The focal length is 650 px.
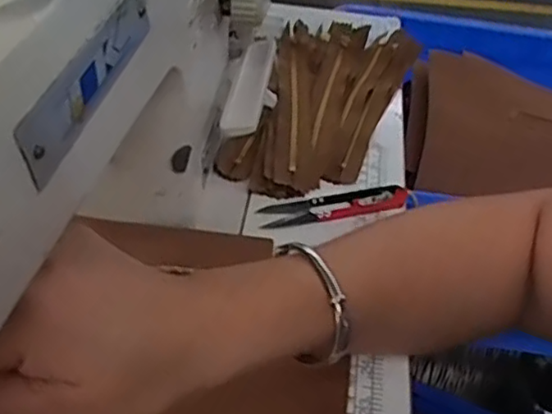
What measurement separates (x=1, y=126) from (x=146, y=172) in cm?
20.4

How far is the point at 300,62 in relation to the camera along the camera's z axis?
555mm

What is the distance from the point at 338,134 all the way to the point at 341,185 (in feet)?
0.179

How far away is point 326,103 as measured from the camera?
524 millimetres

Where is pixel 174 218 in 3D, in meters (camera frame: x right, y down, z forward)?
(-0.065, 0.008, 0.419)

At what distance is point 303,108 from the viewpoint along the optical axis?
521 mm

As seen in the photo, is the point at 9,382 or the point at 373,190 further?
the point at 373,190

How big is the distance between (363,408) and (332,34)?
1.168 ft

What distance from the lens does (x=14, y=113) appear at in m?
0.190

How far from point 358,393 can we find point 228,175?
0.185 metres

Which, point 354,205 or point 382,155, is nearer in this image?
point 354,205

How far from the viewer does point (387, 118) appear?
529 millimetres

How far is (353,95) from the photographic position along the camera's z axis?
534 millimetres

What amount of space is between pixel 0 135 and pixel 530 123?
628mm

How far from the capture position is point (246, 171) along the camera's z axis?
0.473 metres

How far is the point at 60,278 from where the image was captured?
245 mm

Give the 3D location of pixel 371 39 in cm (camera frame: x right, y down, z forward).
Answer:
(8.8, -15.3, 59.5)

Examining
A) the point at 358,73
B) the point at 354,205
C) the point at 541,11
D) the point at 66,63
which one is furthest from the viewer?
the point at 541,11

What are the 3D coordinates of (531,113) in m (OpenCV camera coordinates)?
(0.275, -0.100, 0.696)

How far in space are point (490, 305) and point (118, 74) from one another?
22.8 cm

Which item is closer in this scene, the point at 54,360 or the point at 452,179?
the point at 54,360

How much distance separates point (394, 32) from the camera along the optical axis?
592 millimetres

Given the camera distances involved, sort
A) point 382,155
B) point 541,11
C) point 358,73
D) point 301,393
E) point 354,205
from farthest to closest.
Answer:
point 541,11 → point 358,73 → point 382,155 → point 354,205 → point 301,393
